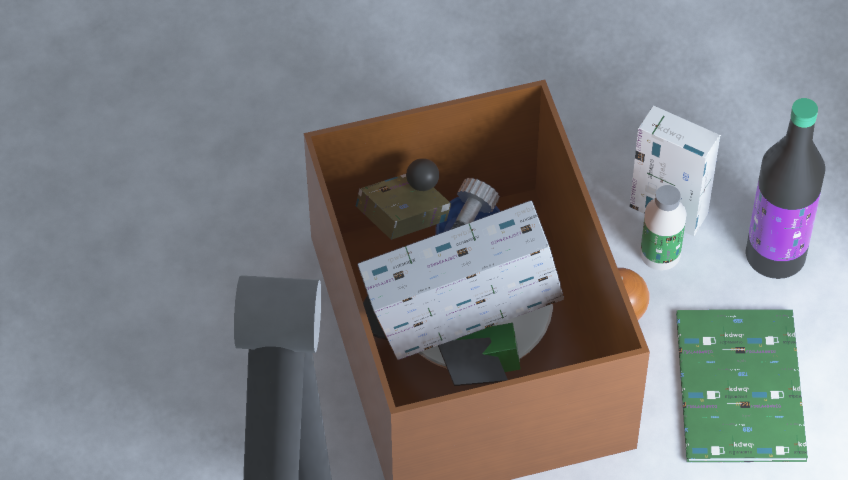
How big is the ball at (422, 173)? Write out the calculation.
Physical size: about 3.8 cm
Edge pixels: (422, 158), (422, 190)
Size in the image = 190 - 158 = 32 px
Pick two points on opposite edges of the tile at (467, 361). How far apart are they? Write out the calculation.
Physical size: about 6.6 cm
Edge pixels: (445, 364), (498, 359)
Size in the image = sqrt((498 - 445)^2 + (364 - 359)^2) = 53 px
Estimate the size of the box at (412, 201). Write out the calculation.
Physical size: about 9.3 cm
Edge pixels: (367, 216), (438, 193)
Size in the image = sqrt((438 - 367)^2 + (216 - 193)^2) = 75 px
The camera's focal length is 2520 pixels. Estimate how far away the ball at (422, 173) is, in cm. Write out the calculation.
Depth = focal length * physical size / size in the image = 2520 * 3.8 / 32 = 299.2 cm
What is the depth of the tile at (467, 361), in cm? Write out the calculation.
Depth = focal length * physical size / size in the image = 2520 * 6.6 / 53 = 313.8 cm
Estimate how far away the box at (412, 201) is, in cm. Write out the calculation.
Depth = focal length * physical size / size in the image = 2520 * 9.3 / 75 = 312.5 cm
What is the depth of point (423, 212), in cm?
301.0
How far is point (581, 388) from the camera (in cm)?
284.2
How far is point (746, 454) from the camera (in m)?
2.982
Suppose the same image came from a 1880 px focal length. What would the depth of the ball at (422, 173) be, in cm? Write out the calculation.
Depth = focal length * physical size / size in the image = 1880 * 3.8 / 32 = 223.2 cm
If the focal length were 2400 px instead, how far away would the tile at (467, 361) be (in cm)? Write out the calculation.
Depth = focal length * physical size / size in the image = 2400 * 6.6 / 53 = 298.9 cm
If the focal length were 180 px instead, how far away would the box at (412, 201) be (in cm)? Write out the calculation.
Depth = focal length * physical size / size in the image = 180 * 9.3 / 75 = 22.3 cm
